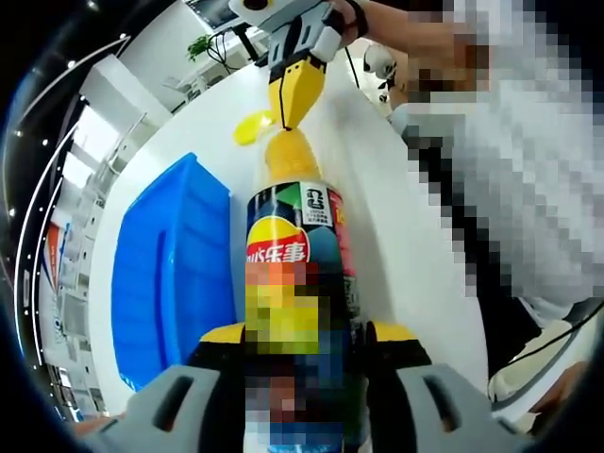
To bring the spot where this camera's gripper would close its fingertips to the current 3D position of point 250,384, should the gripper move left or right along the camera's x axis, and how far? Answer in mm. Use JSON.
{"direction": "left", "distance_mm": 24}

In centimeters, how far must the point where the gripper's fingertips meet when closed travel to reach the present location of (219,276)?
8.2

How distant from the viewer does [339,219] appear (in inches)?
4.32

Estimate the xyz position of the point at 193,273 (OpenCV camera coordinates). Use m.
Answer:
(-0.084, 0.032, 0.127)

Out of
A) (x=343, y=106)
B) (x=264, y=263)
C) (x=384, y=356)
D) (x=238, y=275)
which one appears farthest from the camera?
(x=343, y=106)

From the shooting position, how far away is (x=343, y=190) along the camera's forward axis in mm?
172

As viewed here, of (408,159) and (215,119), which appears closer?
(408,159)

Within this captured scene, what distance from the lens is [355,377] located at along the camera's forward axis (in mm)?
77

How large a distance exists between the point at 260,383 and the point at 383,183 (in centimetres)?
16.8

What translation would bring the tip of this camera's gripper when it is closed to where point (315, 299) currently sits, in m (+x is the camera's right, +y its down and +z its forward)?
(0.006, -0.020, -0.041)

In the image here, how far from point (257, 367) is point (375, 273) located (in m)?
0.102

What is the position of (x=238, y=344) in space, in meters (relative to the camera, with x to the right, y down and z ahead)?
(-0.033, 0.055, 0.079)

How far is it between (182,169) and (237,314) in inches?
5.97

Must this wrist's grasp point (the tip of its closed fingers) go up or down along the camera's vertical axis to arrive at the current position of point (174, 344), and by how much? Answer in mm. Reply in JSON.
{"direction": "down", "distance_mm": 19}

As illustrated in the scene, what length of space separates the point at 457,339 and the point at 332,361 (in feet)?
0.333

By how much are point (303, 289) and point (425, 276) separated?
0.096m

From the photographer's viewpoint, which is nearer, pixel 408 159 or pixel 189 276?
pixel 189 276

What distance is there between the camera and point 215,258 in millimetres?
160

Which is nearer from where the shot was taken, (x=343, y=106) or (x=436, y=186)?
(x=436, y=186)

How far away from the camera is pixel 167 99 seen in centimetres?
278.4

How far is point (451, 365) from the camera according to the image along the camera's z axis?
0.296 ft

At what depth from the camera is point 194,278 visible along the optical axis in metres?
0.126

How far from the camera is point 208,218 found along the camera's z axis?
0.166m

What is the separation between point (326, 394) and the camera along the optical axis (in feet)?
0.208

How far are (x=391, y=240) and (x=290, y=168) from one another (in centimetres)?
9.1

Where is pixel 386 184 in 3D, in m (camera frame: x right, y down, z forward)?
(0.068, -0.039, 0.161)

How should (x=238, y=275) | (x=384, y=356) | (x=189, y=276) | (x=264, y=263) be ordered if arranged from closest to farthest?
(x=384, y=356) → (x=264, y=263) → (x=189, y=276) → (x=238, y=275)
